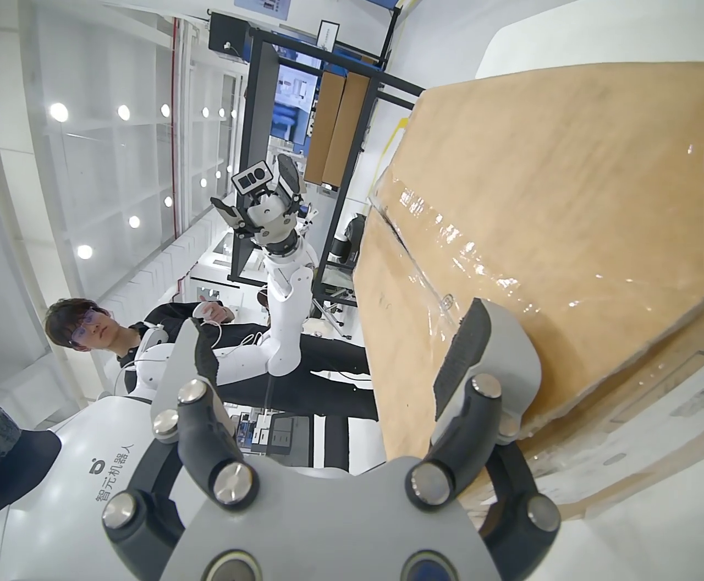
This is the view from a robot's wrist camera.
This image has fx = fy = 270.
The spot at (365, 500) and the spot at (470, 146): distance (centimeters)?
It comes to 17.5 cm.
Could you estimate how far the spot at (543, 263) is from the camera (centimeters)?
It's roughly 9.6 cm from the lens.
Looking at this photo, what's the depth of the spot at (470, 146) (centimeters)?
It's 15.2 cm away.
